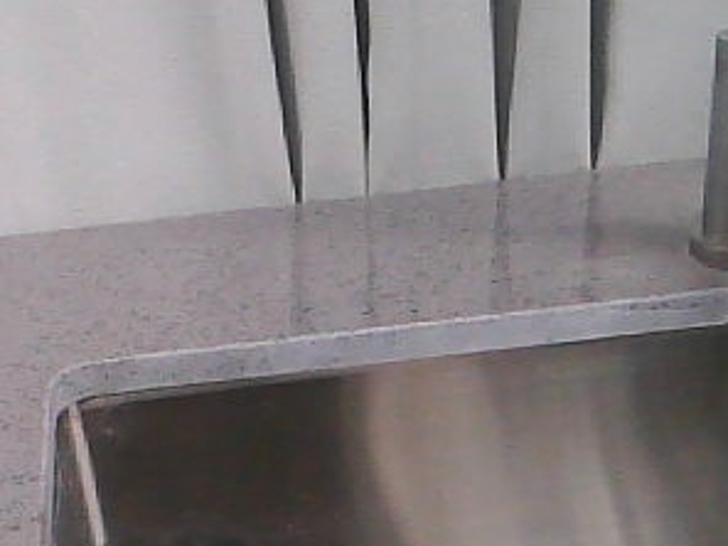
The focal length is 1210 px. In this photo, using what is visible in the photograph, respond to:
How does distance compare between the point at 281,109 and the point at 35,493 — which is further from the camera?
the point at 281,109

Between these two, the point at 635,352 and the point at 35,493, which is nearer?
the point at 35,493

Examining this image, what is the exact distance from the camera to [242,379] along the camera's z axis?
1.514 ft

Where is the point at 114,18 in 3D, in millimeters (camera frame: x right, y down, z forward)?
(-120, -122, 579)

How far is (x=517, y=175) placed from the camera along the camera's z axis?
0.65m

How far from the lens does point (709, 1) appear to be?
63.5 centimetres

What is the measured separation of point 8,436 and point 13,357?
0.07 meters

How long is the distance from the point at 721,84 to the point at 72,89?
0.947 feet

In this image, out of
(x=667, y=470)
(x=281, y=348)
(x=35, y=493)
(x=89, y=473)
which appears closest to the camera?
(x=35, y=493)

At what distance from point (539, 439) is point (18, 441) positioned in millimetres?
210

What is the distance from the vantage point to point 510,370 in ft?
1.59

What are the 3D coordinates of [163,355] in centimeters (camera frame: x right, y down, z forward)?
(-7.7, 3.2, 46.1)

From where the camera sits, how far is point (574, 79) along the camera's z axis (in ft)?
2.08

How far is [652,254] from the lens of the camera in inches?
21.29

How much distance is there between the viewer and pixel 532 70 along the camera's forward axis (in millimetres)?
630

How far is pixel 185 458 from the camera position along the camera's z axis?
459 mm

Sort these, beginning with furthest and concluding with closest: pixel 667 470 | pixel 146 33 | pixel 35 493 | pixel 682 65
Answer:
pixel 682 65, pixel 146 33, pixel 667 470, pixel 35 493

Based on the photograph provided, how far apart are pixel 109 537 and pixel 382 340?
131 millimetres

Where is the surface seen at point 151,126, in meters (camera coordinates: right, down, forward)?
(-0.105, -0.073, 0.598)

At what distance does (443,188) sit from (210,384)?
0.22 metres

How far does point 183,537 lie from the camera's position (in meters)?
0.47

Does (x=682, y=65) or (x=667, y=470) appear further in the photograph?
(x=682, y=65)

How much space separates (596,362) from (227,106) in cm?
22.4
